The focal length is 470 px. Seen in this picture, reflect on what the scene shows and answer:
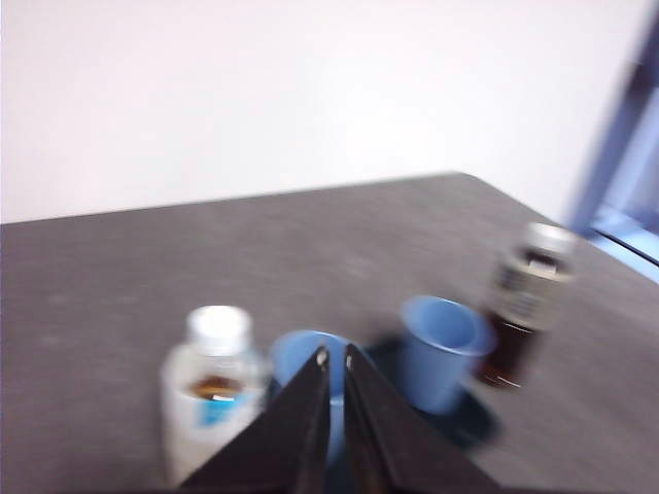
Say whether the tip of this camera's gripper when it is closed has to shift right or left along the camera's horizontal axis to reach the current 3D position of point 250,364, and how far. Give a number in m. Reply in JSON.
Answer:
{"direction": "left", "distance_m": 0.061}

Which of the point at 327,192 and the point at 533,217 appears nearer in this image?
the point at 327,192

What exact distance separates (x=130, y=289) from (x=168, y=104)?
0.978 feet

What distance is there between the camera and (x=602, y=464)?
20.27 inches

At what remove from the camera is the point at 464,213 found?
99.5 centimetres

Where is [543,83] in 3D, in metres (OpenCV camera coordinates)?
(0.528, -0.421, 1.207)

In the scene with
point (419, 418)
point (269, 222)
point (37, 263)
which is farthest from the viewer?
point (269, 222)

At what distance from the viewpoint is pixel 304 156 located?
92.0cm

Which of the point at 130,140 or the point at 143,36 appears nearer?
the point at 143,36

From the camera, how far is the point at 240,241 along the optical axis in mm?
757

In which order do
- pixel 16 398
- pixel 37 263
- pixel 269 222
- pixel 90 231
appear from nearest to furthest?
pixel 16 398 → pixel 37 263 → pixel 90 231 → pixel 269 222

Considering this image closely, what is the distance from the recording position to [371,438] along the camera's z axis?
0.08 metres

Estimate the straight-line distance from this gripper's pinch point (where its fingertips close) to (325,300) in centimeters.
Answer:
55.1

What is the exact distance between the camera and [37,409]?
44.9 cm

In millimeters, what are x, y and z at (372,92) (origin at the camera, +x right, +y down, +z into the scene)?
(69, -308, 925)

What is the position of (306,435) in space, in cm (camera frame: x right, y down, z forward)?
(-0.6, 3.4, 8.4)

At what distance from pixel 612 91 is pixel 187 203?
50.99 inches

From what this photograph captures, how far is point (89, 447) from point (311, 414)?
0.43m

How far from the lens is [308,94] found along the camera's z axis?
0.85 metres

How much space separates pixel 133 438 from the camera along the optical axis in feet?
1.46

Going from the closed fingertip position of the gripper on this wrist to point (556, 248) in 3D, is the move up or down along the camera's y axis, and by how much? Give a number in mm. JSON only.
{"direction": "up", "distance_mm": 29}

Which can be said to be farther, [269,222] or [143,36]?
[269,222]

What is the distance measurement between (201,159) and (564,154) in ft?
3.78

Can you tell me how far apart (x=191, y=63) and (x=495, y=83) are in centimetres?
72.4

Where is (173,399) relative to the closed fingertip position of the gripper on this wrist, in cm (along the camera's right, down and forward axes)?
(-10.3, 6.5, 16.9)

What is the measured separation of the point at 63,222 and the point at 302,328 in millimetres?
405

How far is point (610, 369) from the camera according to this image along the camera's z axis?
654 millimetres
